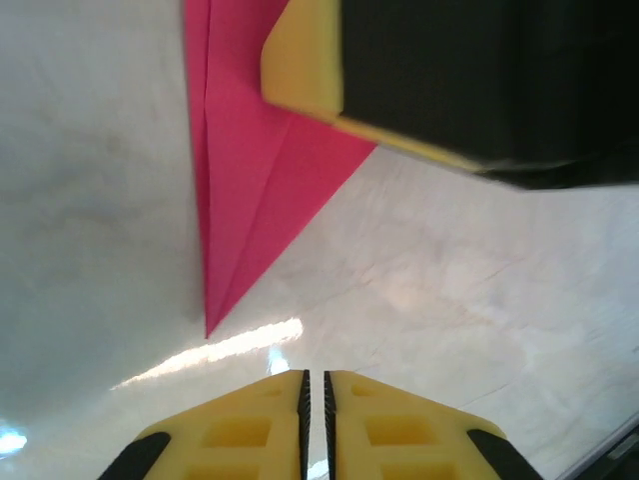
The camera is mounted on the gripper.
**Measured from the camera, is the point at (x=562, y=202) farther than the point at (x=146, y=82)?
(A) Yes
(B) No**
(A)

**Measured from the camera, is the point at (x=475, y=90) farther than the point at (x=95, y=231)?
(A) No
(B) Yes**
(A)

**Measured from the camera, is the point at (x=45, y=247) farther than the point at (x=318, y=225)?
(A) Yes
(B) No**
(B)

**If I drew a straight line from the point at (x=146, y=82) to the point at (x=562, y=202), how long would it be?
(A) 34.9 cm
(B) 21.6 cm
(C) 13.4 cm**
(B)

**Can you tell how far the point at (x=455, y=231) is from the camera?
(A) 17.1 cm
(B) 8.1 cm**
(A)

